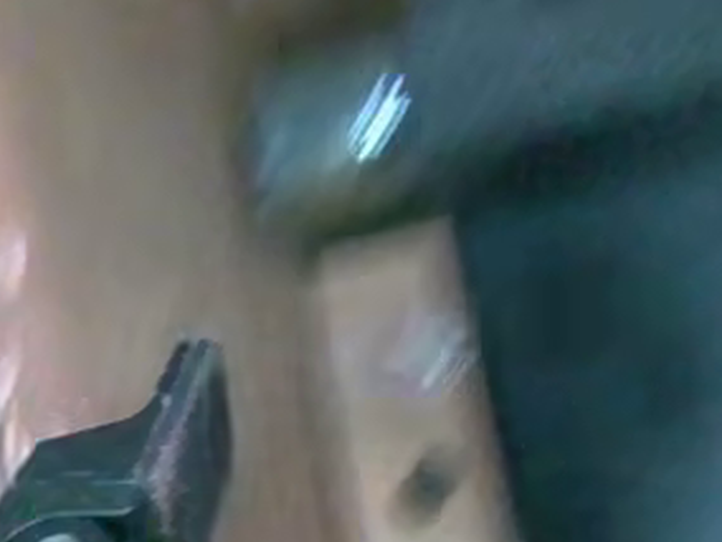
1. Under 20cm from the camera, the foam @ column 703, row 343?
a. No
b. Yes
a.
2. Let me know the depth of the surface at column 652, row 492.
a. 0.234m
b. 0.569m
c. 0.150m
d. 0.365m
d.
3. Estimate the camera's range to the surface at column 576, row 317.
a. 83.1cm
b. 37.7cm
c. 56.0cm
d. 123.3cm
b.
